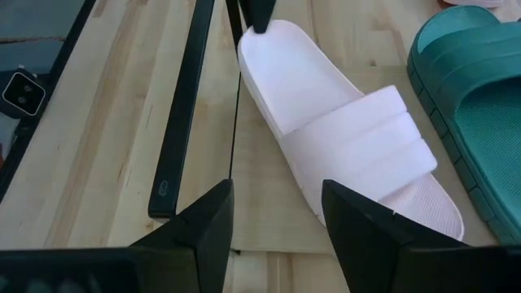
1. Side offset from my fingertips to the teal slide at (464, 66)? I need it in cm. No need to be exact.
I'd say 15 centimetres to the right.
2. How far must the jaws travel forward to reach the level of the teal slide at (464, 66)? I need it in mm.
125 millimetres from the fingertips.
